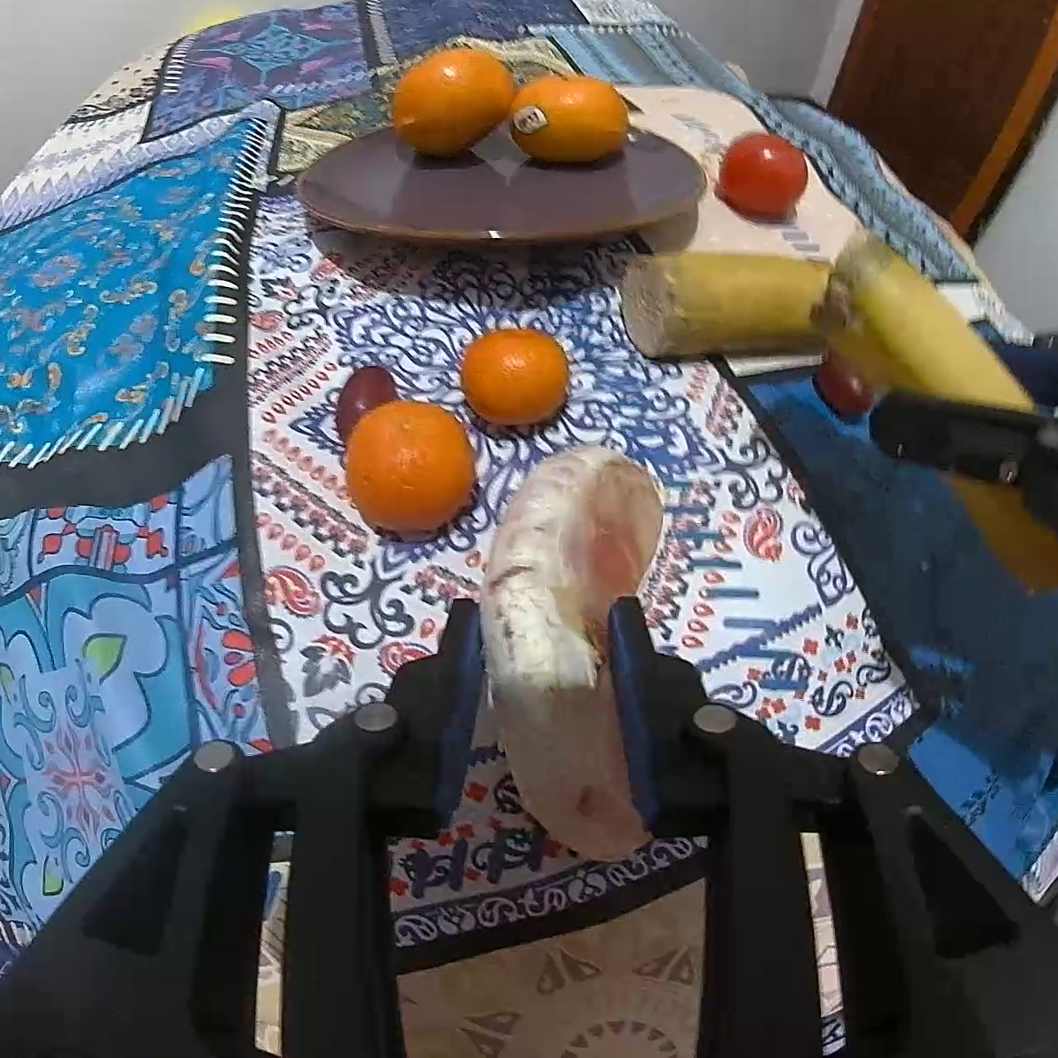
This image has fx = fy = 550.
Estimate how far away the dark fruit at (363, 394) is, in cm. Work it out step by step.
Actual span ≈ 2.3 cm
Endpoints: (335, 420), (389, 373)
Apparent span = √((389 − 335)² + (420 − 373)²) = 72 px
Distance from the camera = focal length × actual span / apparent span = 550 × 2.3 / 72 = 17.6 cm
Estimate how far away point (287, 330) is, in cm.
18.6
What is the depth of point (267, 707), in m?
0.120
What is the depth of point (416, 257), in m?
0.211
